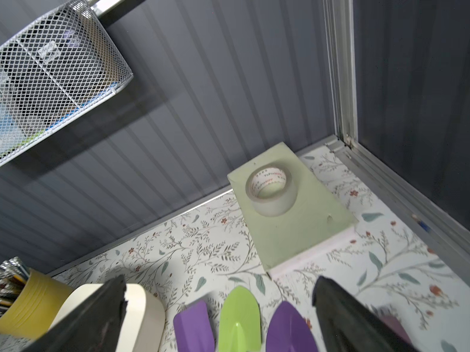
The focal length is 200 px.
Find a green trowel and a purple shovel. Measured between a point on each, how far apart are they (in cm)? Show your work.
Green trowel: pixel (240, 324), depth: about 33.2 cm
Purple shovel: pixel (192, 329), depth: about 35.9 cm
Offset in the image plane: about 8.8 cm
Depth offset = 35.9 - 33.2 = 2.7 cm
Distance = sqrt(offset in the image plane^2 + depth offset^2) = sqrt(8.8^2 + 2.7^2) = 9.2 cm
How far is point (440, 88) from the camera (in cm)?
27.8
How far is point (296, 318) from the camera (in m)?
0.310
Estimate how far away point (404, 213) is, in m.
0.353
